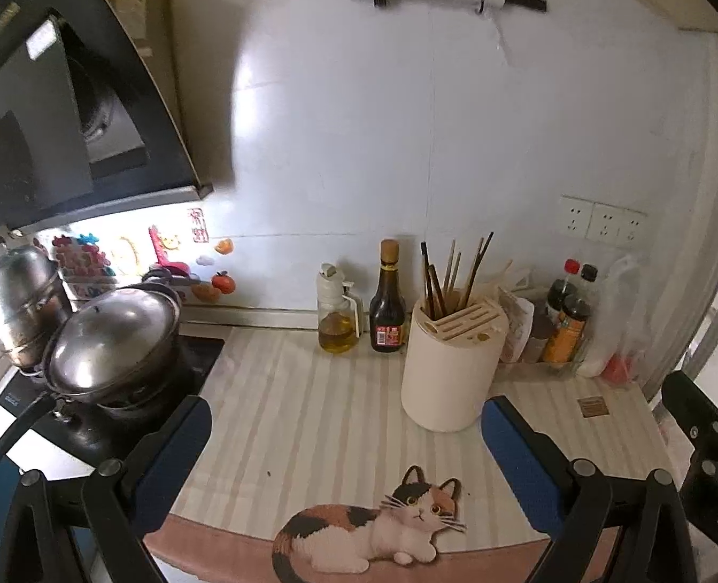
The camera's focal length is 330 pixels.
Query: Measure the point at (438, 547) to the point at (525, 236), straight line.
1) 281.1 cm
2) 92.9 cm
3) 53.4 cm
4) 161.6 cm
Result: 3) 53.4 cm
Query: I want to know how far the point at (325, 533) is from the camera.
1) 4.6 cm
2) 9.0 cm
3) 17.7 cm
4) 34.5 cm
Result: 4) 34.5 cm
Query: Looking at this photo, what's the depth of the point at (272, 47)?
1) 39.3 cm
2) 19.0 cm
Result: 1) 39.3 cm
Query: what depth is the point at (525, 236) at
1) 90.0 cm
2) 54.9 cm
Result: 2) 54.9 cm
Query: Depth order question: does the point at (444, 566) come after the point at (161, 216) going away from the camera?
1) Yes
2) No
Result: 2) No
